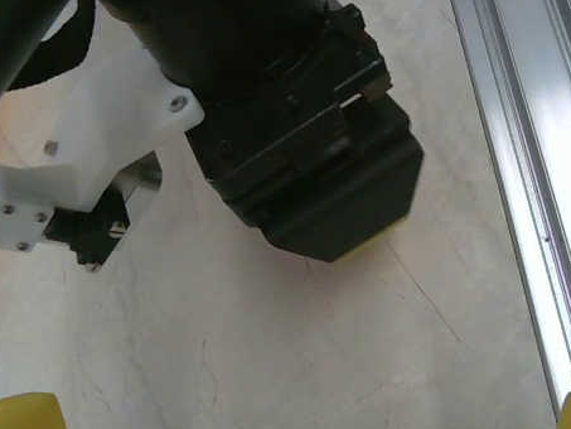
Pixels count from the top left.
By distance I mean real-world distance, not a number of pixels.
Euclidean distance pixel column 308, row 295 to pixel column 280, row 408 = 5 cm.
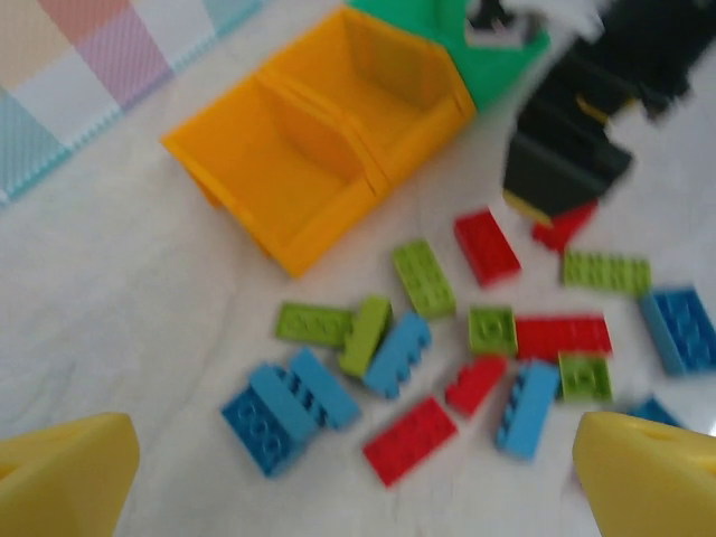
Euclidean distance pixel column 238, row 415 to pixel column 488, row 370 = 19 cm.
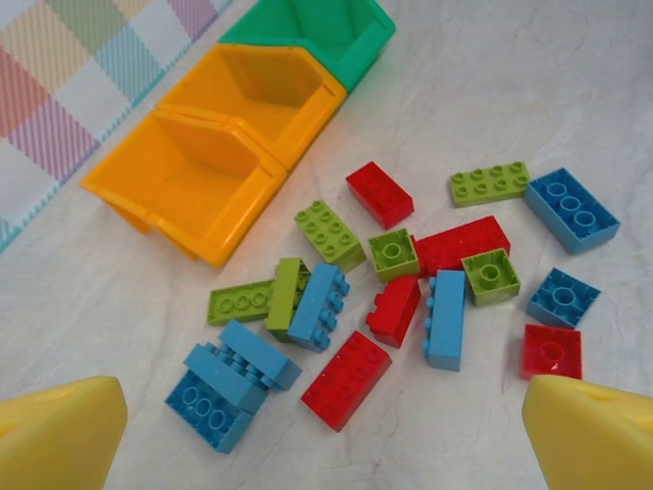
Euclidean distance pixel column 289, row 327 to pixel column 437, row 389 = 11 cm.
